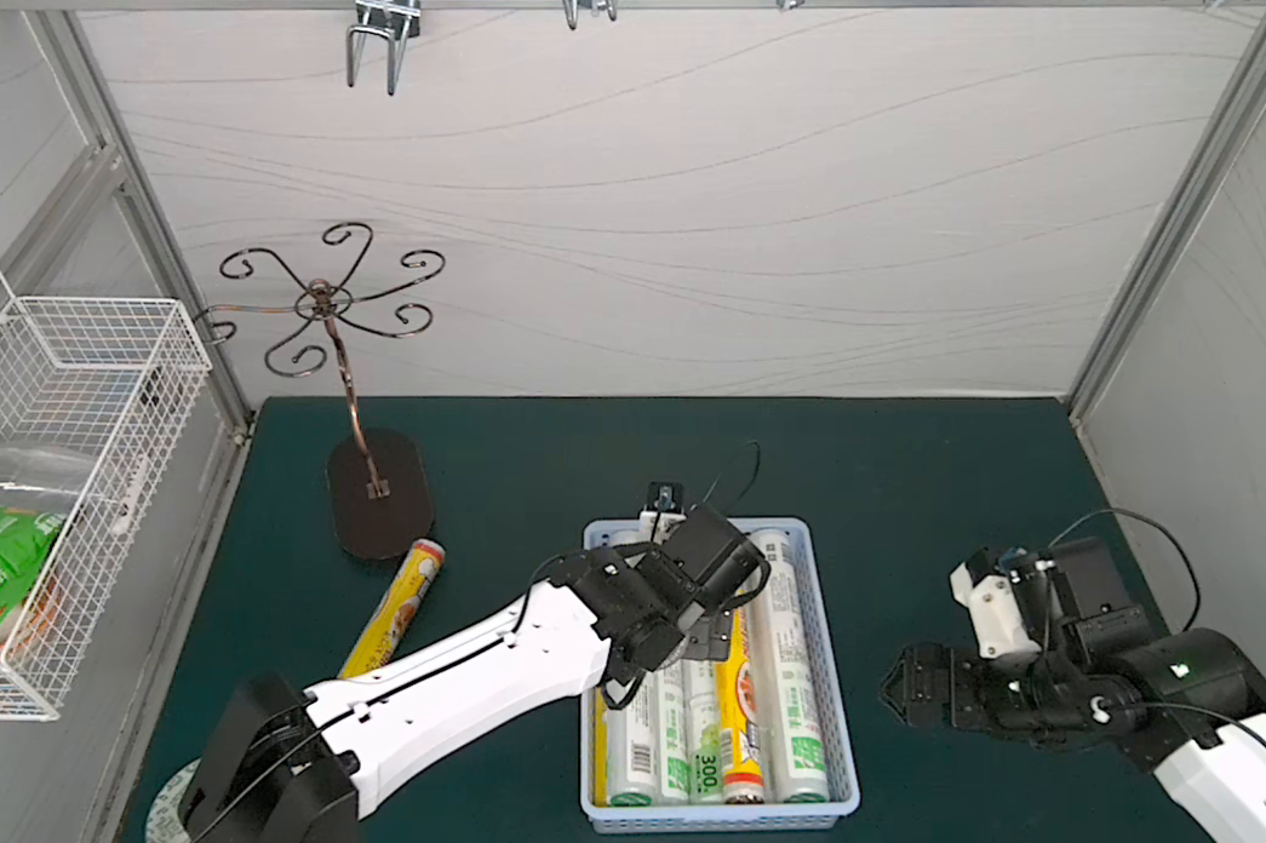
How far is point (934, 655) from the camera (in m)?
0.691
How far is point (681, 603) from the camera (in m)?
0.621
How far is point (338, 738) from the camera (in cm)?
45.9
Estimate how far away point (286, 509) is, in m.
1.112
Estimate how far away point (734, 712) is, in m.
0.860
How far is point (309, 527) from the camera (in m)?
1.088
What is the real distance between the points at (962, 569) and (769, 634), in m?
0.242
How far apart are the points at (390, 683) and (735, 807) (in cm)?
46.1
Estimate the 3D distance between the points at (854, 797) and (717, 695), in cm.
16.0
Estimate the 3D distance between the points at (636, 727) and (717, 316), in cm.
57.0
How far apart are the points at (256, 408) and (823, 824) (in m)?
0.923
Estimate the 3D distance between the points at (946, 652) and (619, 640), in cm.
27.7
